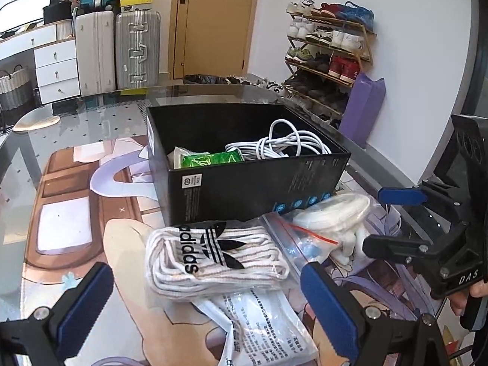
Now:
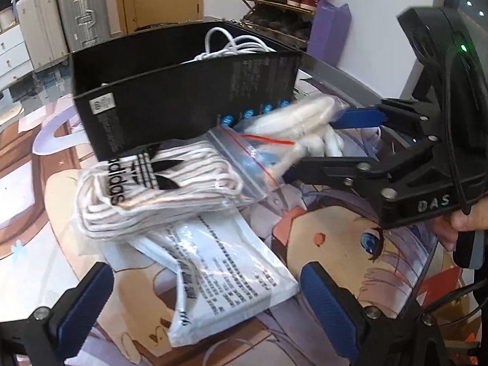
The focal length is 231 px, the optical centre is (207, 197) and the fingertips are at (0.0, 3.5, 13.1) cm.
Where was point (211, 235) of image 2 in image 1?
[258, 305]
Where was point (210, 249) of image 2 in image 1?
[256, 316]
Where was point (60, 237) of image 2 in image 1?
[119, 283]
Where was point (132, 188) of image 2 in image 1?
[203, 260]
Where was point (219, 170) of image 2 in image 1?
[273, 257]
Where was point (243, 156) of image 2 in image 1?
[290, 244]
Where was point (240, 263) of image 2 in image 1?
[277, 329]
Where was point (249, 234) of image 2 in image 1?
[287, 308]
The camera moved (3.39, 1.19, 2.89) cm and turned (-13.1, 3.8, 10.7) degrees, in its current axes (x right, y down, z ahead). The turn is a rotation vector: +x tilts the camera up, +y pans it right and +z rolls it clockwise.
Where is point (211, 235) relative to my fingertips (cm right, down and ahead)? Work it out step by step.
Same point in image 1: (258, 305)
Lens distortion: too large to triangulate
Estimated depth: about 12.3 cm
Right of the camera = (x - centre x) * depth / focal length = (211 - 207) * 12.3 / 231 = 0.2 cm
Down from the camera = (y - centre y) * depth / focal length = (235 - 197) * 12.3 / 231 = 2.0 cm
Offset = (right, down, depth) - fingertips = (0.2, 2.0, 12.3) - (0.0, 3.5, 13.1) = (0.2, -1.5, -0.8) cm
Would closing now pinch that exact spot? maybe
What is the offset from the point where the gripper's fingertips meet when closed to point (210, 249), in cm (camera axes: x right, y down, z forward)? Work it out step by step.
Same point in image 1: (256, 316)
Lens distortion: too large to triangulate
Estimated depth: about 12.0 cm
Right of the camera = (x - centre x) * depth / focal length = (210 - 207) * 12.0 / 231 = 0.2 cm
Down from the camera = (y - centre y) * depth / focal length = (249 - 197) * 12.0 / 231 = 2.7 cm
Offset = (right, down, depth) - fingertips = (0.2, 2.7, 12.0) - (0.0, 3.5, 13.1) = (0.2, -0.8, -1.1) cm
Would closing now pinch that exact spot? yes
